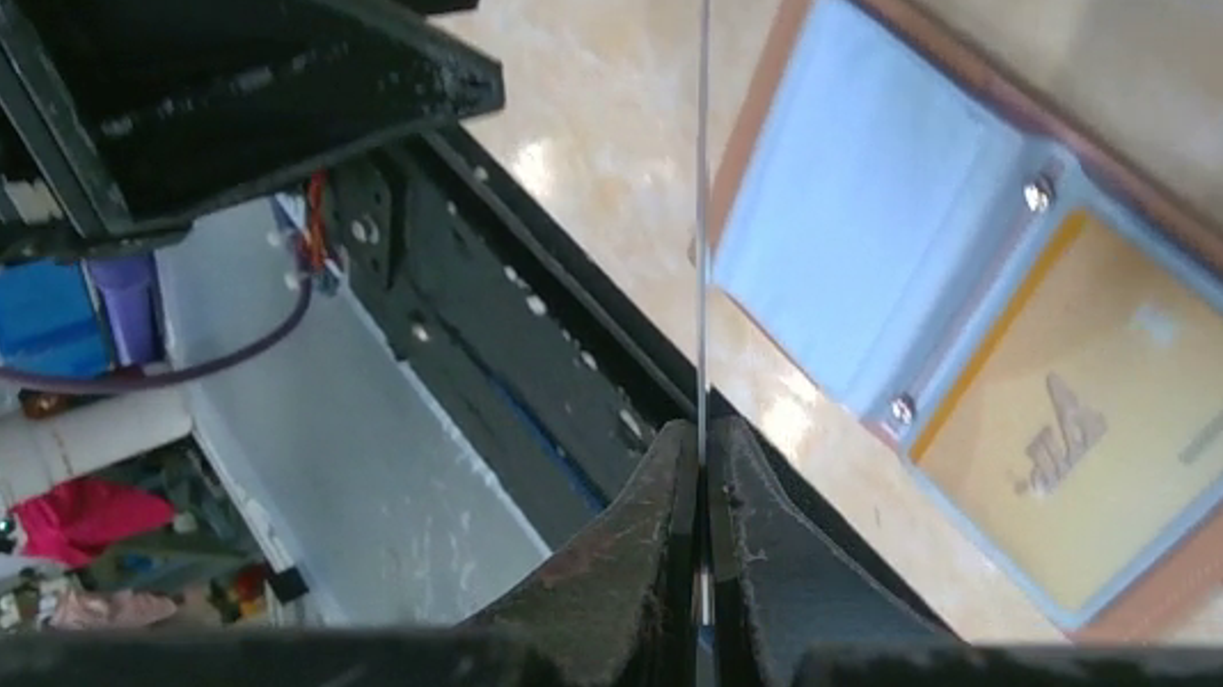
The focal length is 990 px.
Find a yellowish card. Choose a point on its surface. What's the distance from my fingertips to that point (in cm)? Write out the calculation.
Where the fingertips would meet: pixel (707, 436), depth ≈ 14.9 cm
Yellowish card: pixel (1107, 408), depth ≈ 21.2 cm
Forward = object depth - fingertip depth = 21.2 - 14.9 = 6.3 cm
Right of the fingertips ≈ 8.4 cm
Down from the fingertips ≈ 0.3 cm
Distance = sqrt(forward^2 + right^2 + down^2) = sqrt(6.3^2 + 8.4^2 + 0.3^2) = 10.5 cm
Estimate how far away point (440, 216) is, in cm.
42.8
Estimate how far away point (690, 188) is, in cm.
30.1
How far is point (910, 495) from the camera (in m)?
0.27
